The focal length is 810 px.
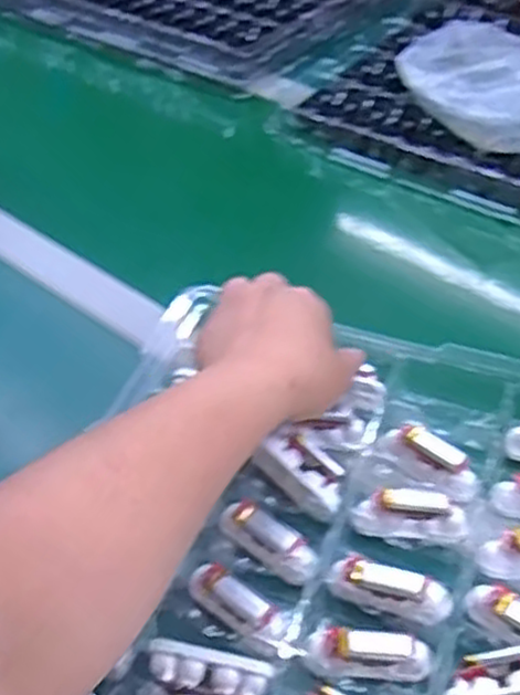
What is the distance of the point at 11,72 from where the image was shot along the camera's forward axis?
1.048 metres

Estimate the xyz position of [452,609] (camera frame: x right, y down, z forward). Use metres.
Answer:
(0.098, 0.134, 0.417)

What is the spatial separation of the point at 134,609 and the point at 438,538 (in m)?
0.206

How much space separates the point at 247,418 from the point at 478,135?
441 millimetres

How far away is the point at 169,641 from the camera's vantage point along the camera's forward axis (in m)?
0.404

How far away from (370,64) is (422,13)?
0.138 metres

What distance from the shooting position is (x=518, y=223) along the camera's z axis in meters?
0.687

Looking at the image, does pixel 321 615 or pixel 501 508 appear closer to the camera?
pixel 321 615

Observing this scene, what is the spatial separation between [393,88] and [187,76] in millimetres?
214

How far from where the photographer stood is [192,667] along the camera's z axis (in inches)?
15.68

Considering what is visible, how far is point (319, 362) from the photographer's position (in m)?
0.443

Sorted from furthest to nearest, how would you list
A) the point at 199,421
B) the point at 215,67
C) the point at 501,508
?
1. the point at 215,67
2. the point at 501,508
3. the point at 199,421

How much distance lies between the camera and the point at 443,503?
0.453m

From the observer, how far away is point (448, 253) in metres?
0.764

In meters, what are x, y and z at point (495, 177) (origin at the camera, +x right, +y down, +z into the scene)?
(0.197, -0.143, 0.698)

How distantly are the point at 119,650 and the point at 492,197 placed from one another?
52.1 cm

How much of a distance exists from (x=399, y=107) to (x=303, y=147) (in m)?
0.095

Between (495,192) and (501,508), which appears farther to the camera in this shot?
(495,192)

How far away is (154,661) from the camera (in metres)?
0.400

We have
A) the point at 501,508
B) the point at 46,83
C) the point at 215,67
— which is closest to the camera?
the point at 501,508

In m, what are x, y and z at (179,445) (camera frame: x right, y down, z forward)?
(-0.036, 0.044, 0.361)

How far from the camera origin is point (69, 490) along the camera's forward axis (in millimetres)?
315

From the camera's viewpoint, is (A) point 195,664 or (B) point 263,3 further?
(B) point 263,3
